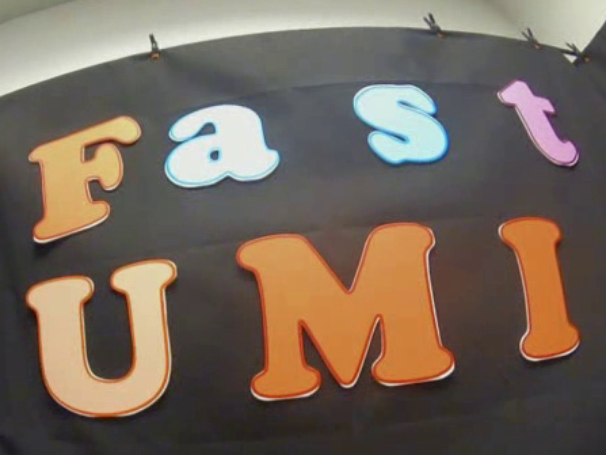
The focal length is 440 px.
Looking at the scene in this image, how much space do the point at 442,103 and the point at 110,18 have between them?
1810 millimetres

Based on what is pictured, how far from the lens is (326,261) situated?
29.09 inches

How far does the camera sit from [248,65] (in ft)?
3.06

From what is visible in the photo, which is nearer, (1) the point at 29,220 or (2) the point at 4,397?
(2) the point at 4,397

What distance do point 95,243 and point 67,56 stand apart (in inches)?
61.69

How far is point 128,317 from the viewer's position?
2.284 feet

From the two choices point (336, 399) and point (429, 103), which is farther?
point (429, 103)

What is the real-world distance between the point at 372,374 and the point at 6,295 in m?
0.73

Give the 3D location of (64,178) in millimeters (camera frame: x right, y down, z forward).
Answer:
(-488, -139, 819)

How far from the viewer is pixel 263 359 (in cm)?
67.5

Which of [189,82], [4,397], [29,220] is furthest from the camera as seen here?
[189,82]

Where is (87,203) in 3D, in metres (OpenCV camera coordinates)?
(-0.420, -0.070, 0.792)

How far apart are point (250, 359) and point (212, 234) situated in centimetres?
25.7

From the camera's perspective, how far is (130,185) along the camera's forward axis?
0.81 meters

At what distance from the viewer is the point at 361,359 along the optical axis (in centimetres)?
67.8

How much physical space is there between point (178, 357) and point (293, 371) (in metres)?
0.20

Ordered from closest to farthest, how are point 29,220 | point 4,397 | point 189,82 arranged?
point 4,397 < point 29,220 < point 189,82

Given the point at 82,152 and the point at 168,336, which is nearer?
the point at 168,336

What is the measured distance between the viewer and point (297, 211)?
777mm

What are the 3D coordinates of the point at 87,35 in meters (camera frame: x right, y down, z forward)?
(-0.933, -1.160, 1.811)

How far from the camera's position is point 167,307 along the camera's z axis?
0.71 meters

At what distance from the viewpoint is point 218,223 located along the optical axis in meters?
0.77

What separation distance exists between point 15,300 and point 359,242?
2.223ft
